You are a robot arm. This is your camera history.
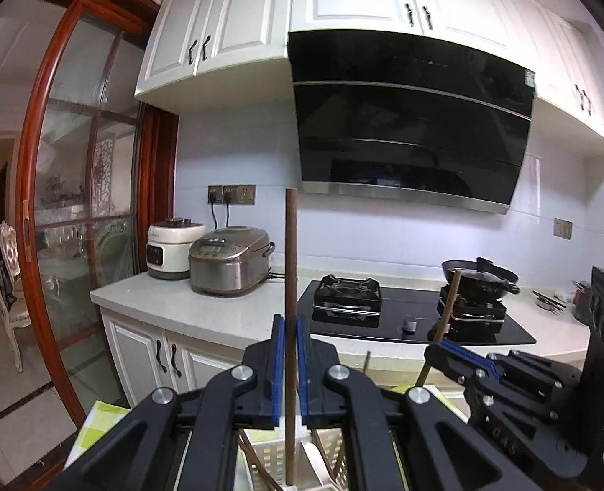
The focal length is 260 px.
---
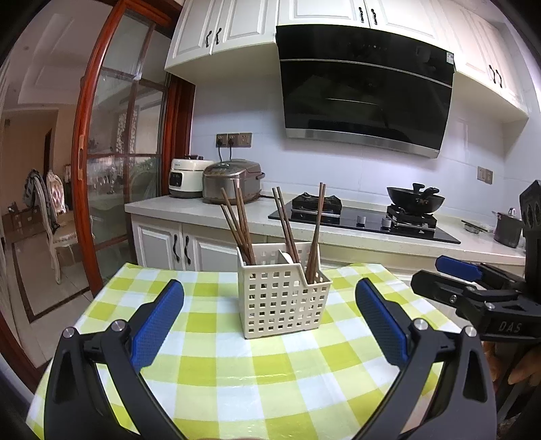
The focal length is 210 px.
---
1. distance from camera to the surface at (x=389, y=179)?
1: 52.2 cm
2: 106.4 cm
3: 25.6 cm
2
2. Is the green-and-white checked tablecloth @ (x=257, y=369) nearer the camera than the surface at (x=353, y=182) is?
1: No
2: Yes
2
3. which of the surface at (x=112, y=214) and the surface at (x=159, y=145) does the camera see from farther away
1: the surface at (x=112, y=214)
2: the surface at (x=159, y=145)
2
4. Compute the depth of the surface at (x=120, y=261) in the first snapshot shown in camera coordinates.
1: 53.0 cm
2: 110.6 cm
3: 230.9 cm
2
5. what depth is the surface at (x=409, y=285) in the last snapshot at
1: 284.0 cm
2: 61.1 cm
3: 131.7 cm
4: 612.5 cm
2
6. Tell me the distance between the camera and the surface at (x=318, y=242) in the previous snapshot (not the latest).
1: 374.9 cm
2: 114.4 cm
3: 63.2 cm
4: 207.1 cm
2
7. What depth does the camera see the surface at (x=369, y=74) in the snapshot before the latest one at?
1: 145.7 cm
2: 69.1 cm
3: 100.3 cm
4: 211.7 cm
2
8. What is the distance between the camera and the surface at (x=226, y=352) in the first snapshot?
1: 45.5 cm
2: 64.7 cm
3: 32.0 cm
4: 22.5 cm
2
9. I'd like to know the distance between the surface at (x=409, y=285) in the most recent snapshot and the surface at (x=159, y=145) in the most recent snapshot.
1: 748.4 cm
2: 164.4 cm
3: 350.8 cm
2
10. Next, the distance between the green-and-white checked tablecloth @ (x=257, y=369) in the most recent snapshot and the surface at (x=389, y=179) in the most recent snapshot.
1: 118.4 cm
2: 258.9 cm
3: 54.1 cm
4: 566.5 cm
1
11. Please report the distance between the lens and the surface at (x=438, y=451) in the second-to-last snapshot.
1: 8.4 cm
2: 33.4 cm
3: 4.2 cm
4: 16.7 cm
3
